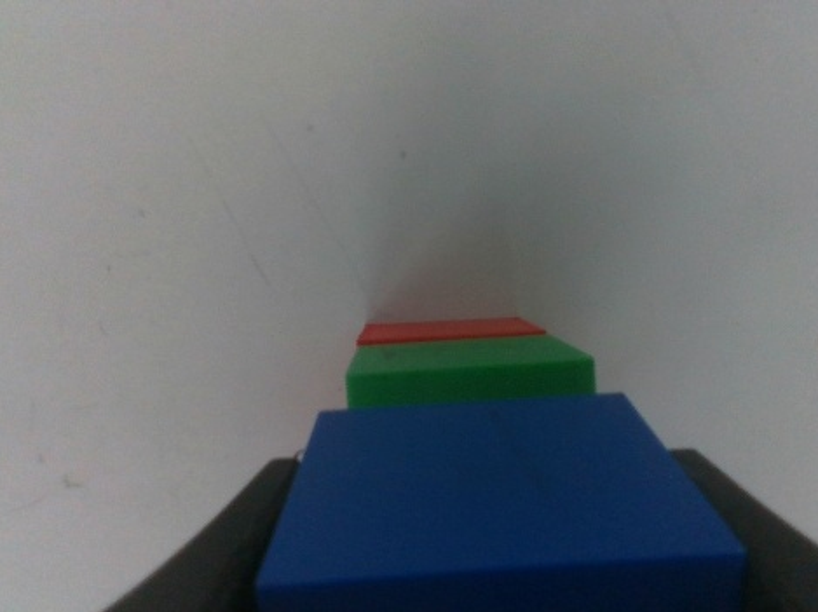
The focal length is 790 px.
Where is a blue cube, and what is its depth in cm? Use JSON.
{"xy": [503, 513], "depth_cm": 12.4}
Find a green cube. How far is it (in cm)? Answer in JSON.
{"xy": [470, 370], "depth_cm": 16.0}
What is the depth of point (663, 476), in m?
0.120
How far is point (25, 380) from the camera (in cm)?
24.9
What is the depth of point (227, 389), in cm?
25.2
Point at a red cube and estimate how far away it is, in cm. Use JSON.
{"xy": [450, 328], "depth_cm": 23.9}
